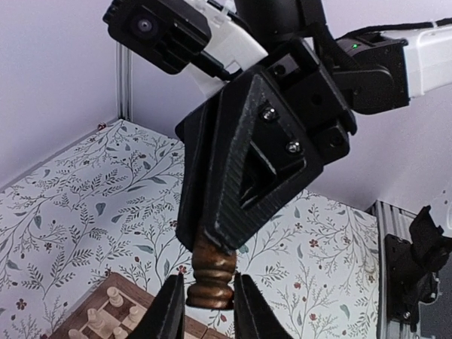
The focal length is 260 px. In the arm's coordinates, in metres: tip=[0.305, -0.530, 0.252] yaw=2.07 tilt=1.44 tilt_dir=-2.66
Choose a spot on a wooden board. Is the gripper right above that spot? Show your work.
Wooden board: pixel (134, 297)
Where the gripper would land: (209, 284)
Gap right in the image ~ -0.064 m
Gap up in the image ~ 0.085 m (as if seen from straight overhead; perspective puts the point's pixel below the landing spot)
Image right, in the arm's axes = (cos(yaw), sin(yaw)) = (cos(2.07), sin(2.07)) = (-0.479, 0.878)
Image up, in the arm's axes = (-sin(yaw), cos(yaw)) = (-0.878, -0.479)
Move = gap right * image right + gap up * image up = -0.064 * (-0.479, 0.878) + 0.085 * (-0.878, -0.479) = (-0.044, -0.097) m
Goal = tip + move = (0.305, -0.530) + (-0.044, -0.097) = (0.261, -0.627) m
Length of the move = sqrt((-0.044)**2 + (-0.097)**2) = 0.107 m
Lined up (within 0.02 m)? 0.107 >= 0.02, so no
